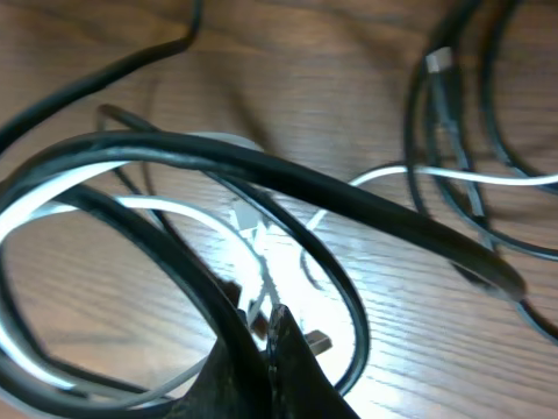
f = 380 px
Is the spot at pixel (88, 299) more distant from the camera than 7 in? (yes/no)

yes

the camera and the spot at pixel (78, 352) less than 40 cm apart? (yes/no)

yes

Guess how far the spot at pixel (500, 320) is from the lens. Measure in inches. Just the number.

7.1

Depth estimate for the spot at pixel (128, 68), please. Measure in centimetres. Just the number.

20.0

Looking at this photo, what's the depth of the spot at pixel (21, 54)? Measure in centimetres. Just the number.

21.9

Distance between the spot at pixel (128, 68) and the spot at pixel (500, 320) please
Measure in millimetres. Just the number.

225

